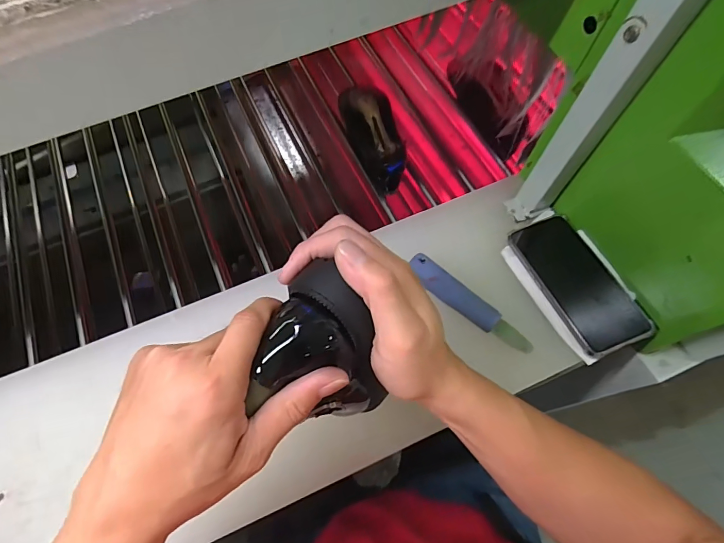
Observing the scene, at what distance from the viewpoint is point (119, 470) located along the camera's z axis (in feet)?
0.68

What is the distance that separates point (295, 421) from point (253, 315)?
0.07m

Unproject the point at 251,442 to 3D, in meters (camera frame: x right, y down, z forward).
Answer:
(-0.063, 0.096, 0.227)

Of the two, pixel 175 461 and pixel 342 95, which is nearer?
pixel 175 461

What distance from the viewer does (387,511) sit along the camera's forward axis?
482 mm

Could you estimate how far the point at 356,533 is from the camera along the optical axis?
1.492 feet

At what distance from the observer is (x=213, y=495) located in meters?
0.22

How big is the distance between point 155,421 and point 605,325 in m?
0.51

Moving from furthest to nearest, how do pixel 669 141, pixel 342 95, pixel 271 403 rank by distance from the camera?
pixel 342 95, pixel 669 141, pixel 271 403

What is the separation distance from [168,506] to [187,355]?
0.08 metres

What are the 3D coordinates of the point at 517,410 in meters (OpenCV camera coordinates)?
(0.111, 0.100, 0.309)

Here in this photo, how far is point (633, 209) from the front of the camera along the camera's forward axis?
0.43m

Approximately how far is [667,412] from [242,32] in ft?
4.48

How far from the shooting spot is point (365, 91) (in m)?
0.65

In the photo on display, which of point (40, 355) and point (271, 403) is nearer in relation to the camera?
point (271, 403)

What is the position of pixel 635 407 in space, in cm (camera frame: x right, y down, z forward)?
(73.7, 37.1, 119.2)

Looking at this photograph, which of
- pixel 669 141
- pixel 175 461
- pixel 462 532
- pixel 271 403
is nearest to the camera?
pixel 175 461

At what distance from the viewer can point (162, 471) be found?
0.661 feet

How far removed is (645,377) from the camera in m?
0.50

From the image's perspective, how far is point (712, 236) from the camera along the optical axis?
0.37 meters

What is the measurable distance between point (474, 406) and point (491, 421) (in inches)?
0.73

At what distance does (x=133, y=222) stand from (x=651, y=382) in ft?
2.88
